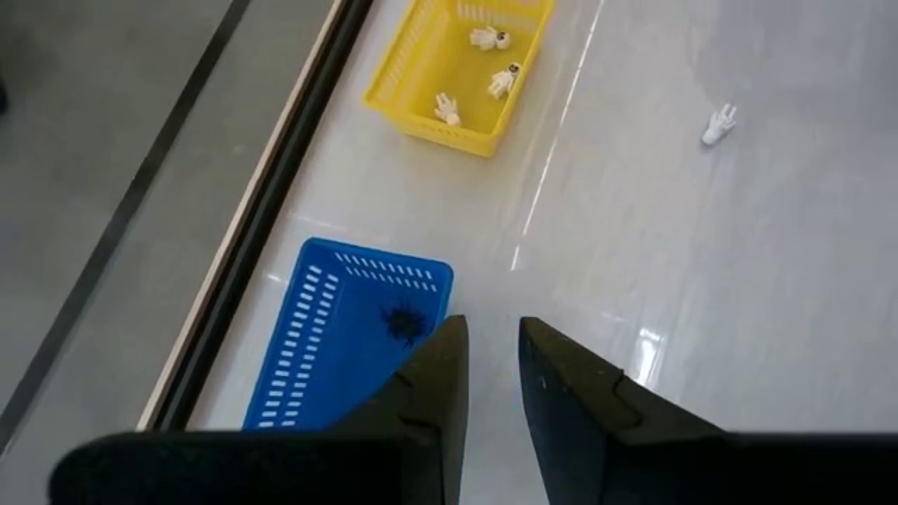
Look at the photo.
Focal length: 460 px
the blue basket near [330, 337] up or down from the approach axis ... down
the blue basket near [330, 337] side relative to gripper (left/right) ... left
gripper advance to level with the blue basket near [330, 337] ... 21.8 cm
